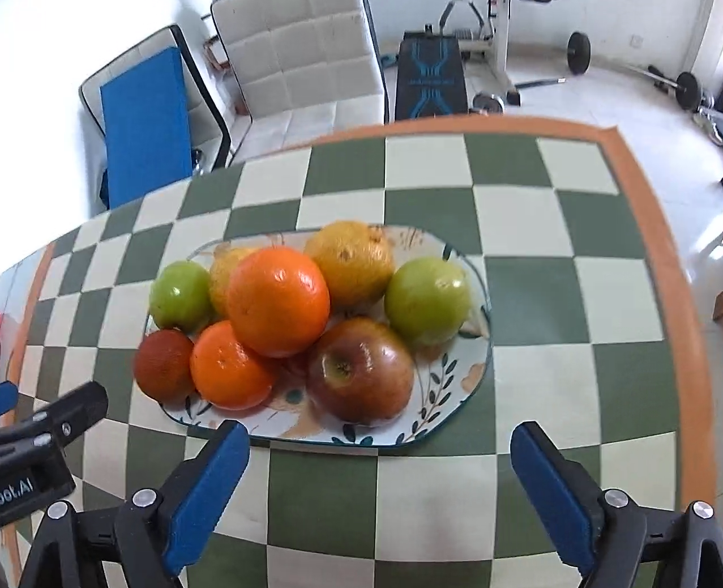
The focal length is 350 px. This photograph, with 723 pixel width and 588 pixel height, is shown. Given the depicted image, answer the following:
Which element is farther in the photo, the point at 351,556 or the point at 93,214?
the point at 93,214

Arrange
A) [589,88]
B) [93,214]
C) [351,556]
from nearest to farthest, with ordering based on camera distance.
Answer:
[351,556] → [93,214] → [589,88]

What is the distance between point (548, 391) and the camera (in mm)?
236

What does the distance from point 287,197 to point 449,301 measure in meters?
0.24

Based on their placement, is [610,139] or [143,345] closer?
[143,345]

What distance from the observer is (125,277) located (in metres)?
0.38

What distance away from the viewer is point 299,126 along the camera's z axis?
3.207 ft

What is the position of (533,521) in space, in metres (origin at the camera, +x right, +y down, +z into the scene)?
(0.128, 0.167, 0.195)

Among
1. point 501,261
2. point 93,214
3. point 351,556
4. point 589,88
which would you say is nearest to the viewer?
point 351,556

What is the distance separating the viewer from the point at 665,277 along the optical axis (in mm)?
251

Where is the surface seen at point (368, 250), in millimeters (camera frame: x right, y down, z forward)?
(5, -30, 240)

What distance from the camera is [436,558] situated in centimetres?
19.8

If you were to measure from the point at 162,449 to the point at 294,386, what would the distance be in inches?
6.38

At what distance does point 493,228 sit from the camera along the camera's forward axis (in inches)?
12.15

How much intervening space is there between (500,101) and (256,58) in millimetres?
1211

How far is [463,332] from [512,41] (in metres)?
2.60

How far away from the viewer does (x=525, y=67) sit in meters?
1.82

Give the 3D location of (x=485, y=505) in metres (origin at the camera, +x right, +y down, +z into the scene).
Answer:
(0.091, 0.154, 0.210)

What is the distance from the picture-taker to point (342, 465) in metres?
0.24

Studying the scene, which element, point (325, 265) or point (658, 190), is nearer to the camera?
point (325, 265)

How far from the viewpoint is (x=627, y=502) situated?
57 millimetres

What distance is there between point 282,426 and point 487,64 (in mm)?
2455

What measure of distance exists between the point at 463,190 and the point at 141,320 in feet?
1.25
